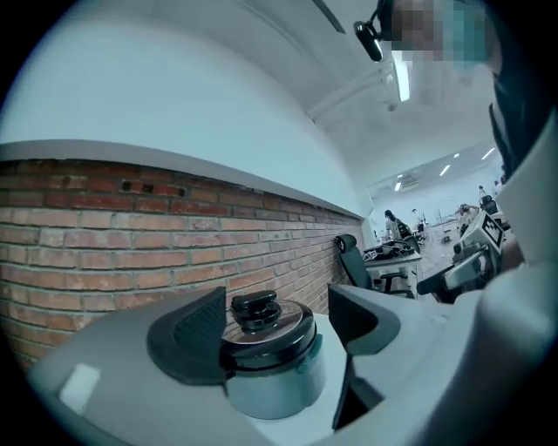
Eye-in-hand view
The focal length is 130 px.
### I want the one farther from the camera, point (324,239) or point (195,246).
Point (324,239).

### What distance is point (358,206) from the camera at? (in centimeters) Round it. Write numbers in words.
Two hundred thirteen centimetres.

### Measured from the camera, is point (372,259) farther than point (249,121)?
Yes.

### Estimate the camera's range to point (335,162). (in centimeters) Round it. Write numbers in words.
One hundred sixty-seven centimetres.

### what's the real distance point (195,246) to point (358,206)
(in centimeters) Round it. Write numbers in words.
Two hundred forty-six centimetres.

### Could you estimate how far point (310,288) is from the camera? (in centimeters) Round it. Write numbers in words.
Seventy-nine centimetres.

